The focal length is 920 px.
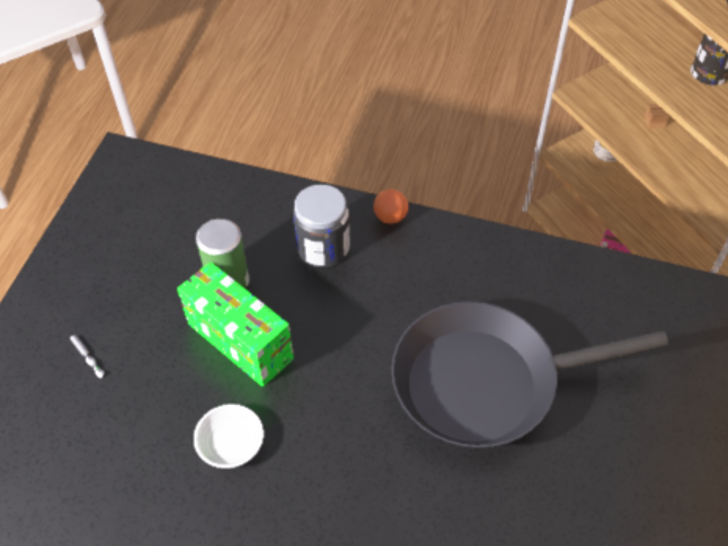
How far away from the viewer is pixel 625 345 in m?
1.331

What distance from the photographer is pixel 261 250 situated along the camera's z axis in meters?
1.514

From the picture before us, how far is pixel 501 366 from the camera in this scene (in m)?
1.381

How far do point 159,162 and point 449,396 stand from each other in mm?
671

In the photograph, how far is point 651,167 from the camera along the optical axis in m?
1.959

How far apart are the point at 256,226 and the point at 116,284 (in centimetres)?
24.4

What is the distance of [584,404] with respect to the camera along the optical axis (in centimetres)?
134.8

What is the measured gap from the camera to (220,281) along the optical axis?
4.456ft

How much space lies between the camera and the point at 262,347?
129.4cm

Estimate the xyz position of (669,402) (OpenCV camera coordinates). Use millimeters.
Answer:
(452, 191, 1348)

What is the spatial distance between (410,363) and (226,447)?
0.972ft

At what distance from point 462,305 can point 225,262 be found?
36.3cm

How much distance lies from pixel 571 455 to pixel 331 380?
366mm

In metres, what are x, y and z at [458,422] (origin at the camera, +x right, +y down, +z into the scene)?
(0.138, 0.217, 1.328)

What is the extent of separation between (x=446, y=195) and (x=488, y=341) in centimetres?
111.2

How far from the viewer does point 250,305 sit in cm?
133.4

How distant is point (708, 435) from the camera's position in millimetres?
1317

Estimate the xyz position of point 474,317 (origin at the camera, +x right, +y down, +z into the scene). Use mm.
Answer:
(170, 69, 1407)
